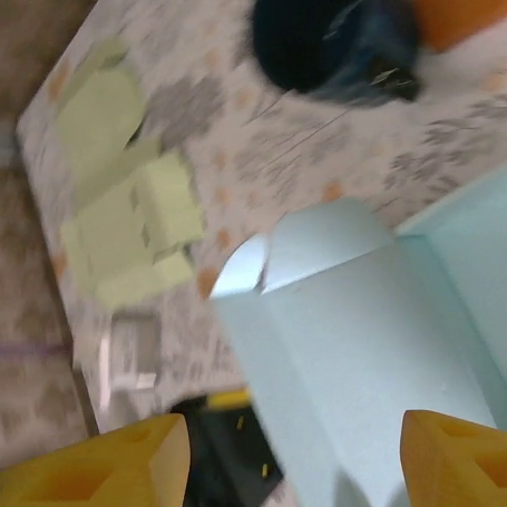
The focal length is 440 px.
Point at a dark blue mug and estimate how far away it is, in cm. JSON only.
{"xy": [332, 50], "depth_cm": 32.6}
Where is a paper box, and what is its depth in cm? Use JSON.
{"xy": [493, 314], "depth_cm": 29.1}
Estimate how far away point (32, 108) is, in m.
0.675
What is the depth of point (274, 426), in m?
0.196
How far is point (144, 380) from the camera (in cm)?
23.4
